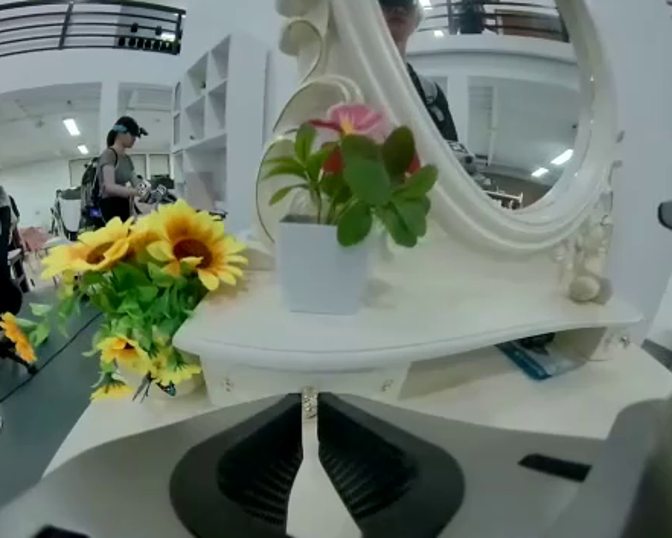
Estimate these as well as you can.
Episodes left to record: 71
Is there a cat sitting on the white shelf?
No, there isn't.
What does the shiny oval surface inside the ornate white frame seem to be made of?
It seems to be made of mirrored glass.
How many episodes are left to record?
There are 71 episodes left to record.
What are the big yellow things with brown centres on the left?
They are sunflowers, probably artificial ones.
How far is the white pot located at (325, 264) from pixel (346, 221)?
32mm
Is it the case that pixel (186, 148) is closer to the camera than the white pot located at (325, 264)?
no
